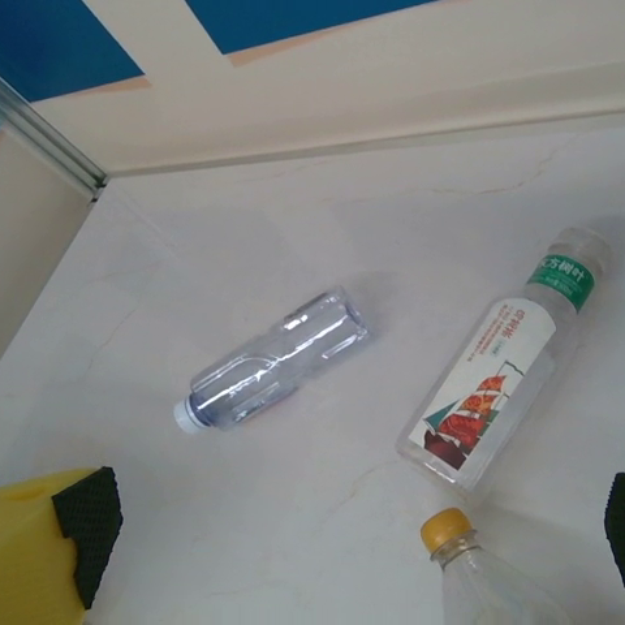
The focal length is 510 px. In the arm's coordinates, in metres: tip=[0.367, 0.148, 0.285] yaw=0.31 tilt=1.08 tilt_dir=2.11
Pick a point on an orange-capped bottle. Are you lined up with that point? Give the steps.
Orange-capped bottle: at (488, 573)
Spot straight below the gripper: (529, 589)
Error right in the image ≈ -0.020 m
Error up in the image ≈ 0.009 m
Image right, in the arm's axes = (cos(yaw), sin(yaw)) = (cos(0.31), sin(0.31)) = (0.952, 0.305)
Image up, in the arm's axes = (-sin(yaw), cos(yaw)) = (-0.305, 0.952)
Move = error right × image right + error up × image up = -0.020 × (0.952, 0.305) + 0.009 × (-0.305, 0.952) = (-0.022, 0.002) m
Goal = tip + move = (0.367, 0.148) + (-0.022, 0.002) = (0.345, 0.150) m
Length of the move = √((-0.022)² + 0.002²) = 0.022 m
Lined up (within 0.02 m)? 0.022 ≥ 0.02, so no
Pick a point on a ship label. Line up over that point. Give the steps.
Ship label: at (501, 378)
Spot straight below the gripper: (529, 589)
Error right in the image ≈ 0.007 m (measured in the arm's xy plane; from this camera angle, the point appears left of the landing spot)
Error up in the image ≈ 0.112 m
Image right, in the arm's axes = (cos(yaw), sin(yaw)) = (cos(0.31), sin(0.31)) = (0.952, 0.305)
Image up, in the arm's axes = (-sin(yaw), cos(yaw)) = (-0.305, 0.952)
Move = error right × image right + error up × image up = 0.007 × (0.952, 0.305) + 0.112 × (-0.305, 0.952) = (-0.027, 0.109) m
Goal = tip + move = (0.367, 0.148) + (-0.027, 0.109) = (0.340, 0.257) m
Length of the move = √((-0.027)² + 0.109²) = 0.112 m
Already lined up (within 0.02 m)? 0.112 ≥ 0.02, so no
